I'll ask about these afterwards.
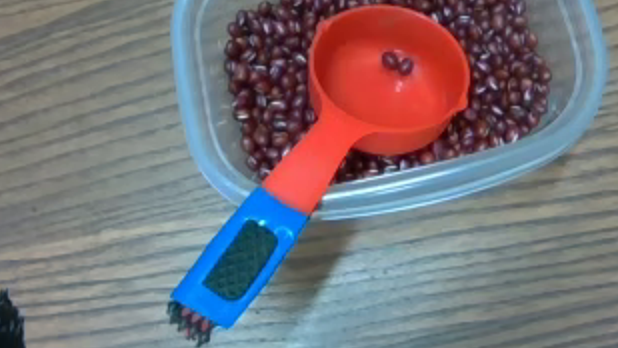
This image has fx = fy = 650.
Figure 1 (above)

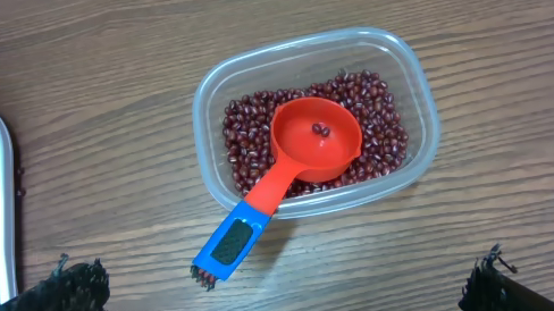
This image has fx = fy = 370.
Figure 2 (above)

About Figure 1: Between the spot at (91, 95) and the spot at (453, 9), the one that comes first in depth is the spot at (453, 9).
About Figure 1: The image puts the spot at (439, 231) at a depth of 29.9 centimetres.
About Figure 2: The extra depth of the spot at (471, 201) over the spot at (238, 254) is 8.0 centimetres.
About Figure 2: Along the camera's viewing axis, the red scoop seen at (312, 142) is 28.1 centimetres out.
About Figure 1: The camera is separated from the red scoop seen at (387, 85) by 27.8 centimetres.
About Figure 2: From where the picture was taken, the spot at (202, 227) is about 30.8 centimetres away.
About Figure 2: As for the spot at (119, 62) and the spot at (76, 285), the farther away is the spot at (119, 62).
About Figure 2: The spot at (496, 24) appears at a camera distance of 32.6 centimetres.
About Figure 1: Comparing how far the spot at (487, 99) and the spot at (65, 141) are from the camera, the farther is the spot at (65, 141).
